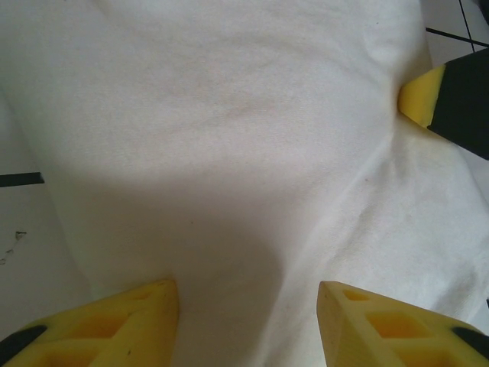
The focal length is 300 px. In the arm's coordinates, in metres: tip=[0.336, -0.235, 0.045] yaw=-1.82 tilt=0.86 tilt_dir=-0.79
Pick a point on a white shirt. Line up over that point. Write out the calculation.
White shirt: pixel (230, 138)
Spot straight below the gripper: (213, 289)
Gap right in the image ≈ 0.003 m
Gap up in the image ≈ 0.061 m
Image right, in the arm's axes = (cos(yaw), sin(yaw)) = (cos(-1.82), sin(-1.82)) = (-0.247, -0.969)
Image up, in the arm's axes = (-sin(yaw), cos(yaw)) = (0.969, -0.247)
Move = gap right × image right + gap up × image up = 0.003 × (-0.247, -0.969) + 0.061 × (0.969, -0.247) = (0.058, -0.018) m
New position = tip + move = (0.336, -0.235) + (0.058, -0.018) = (0.394, -0.253) m
Length of the move = √(0.058² + (-0.018)²) = 0.061 m
Lined up before the move (within 0.02 m)? 0.061 ≥ 0.02, so no
